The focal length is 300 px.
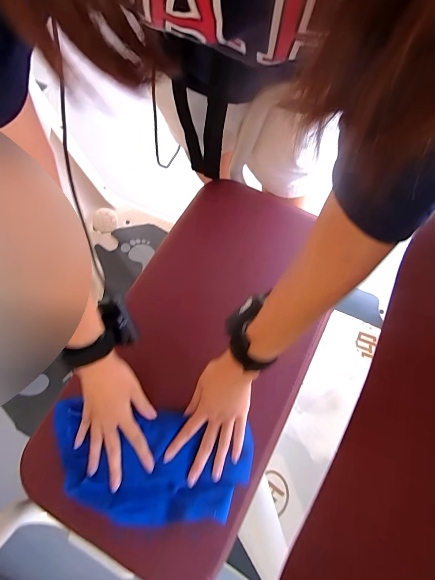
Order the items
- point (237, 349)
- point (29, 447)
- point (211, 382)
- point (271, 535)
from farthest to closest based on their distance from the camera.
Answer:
point (271, 535) > point (29, 447) > point (211, 382) > point (237, 349)

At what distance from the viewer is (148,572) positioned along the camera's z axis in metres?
0.391

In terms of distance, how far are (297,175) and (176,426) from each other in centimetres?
47.6

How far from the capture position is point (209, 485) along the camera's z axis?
404 millimetres

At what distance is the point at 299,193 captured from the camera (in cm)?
59.0

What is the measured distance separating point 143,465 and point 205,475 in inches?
3.42

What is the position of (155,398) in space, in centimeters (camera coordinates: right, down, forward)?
(-9.7, 17.0, 46.3)

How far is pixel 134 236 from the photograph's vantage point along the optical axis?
98.3 centimetres

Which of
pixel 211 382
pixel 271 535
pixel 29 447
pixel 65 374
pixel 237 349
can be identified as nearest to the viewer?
pixel 237 349

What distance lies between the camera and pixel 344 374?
0.847 m

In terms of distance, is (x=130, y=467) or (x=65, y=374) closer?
(x=130, y=467)

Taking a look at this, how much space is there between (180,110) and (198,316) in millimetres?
332

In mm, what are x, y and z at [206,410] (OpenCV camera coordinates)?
(-15, 168, 413)

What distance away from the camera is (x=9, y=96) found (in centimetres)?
20.2

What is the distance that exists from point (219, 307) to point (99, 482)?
29.5 centimetres

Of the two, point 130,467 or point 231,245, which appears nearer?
point 130,467

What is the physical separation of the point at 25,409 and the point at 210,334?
69.6 cm

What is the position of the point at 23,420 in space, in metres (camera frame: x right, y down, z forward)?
(-0.546, 0.367, 0.835)

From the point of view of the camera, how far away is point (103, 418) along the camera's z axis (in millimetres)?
402

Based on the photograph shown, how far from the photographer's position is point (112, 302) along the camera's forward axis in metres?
0.390

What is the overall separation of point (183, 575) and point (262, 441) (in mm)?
192

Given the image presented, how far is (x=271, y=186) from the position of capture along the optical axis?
607 millimetres
